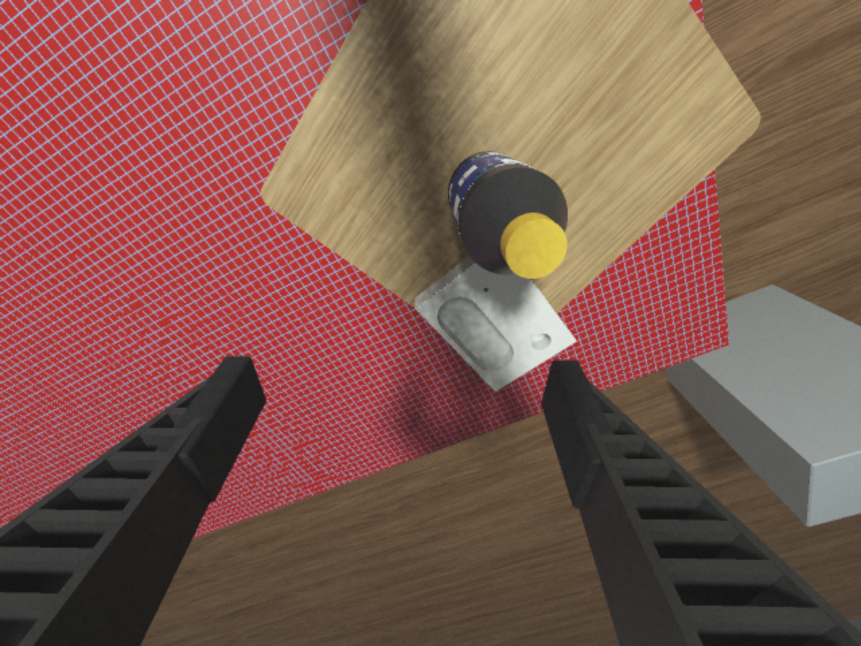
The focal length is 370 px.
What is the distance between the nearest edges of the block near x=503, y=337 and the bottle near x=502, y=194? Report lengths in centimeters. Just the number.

0.7

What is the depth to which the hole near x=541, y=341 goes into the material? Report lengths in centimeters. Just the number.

1.7

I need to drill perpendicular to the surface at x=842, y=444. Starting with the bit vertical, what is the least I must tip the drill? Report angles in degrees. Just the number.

90

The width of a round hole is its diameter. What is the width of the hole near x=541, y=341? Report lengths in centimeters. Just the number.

2.0

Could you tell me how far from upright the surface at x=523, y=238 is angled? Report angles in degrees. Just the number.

90

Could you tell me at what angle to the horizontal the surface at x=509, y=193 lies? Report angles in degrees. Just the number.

58

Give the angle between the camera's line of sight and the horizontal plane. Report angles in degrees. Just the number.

60

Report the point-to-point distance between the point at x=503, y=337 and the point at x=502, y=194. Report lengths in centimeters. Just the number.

20.3

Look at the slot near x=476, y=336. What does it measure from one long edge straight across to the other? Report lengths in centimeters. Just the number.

4.1

